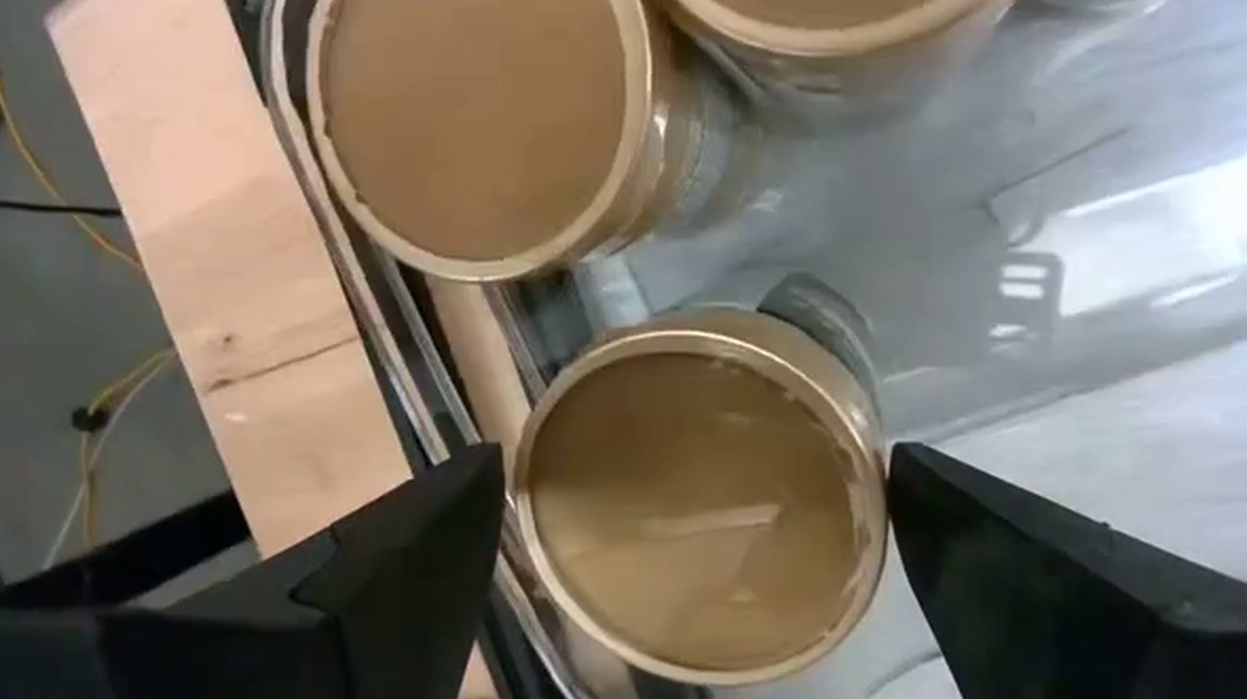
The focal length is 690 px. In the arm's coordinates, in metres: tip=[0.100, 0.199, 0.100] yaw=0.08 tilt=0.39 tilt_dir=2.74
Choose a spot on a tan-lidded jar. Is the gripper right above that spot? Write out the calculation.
Tan-lidded jar: pixel (700, 503)
Spot straight below the gripper: (704, 477)
Offset right in the image ≈ 0.001 m
Offset up in the image ≈ -0.002 m
Image right, in the arm's axes = (cos(yaw), sin(yaw)) = (cos(0.08), sin(0.08)) = (0.997, 0.080)
Image up, in the arm's axes = (-sin(yaw), cos(yaw)) = (-0.080, 0.997)
Move = offset right × image right + offset up × image up = 0.001 × (0.997, 0.080) + (-0.002) × (-0.080, 0.997) = (0.001, -0.002) m
Target = tip + move = (0.100, 0.199) + (0.001, -0.002) = (0.101, 0.197) m
Length of the move = √(0.001² + (-0.002)²) = 0.002 m
Lined up (within 0.02 m)? 0.002 < 0.02, so yes
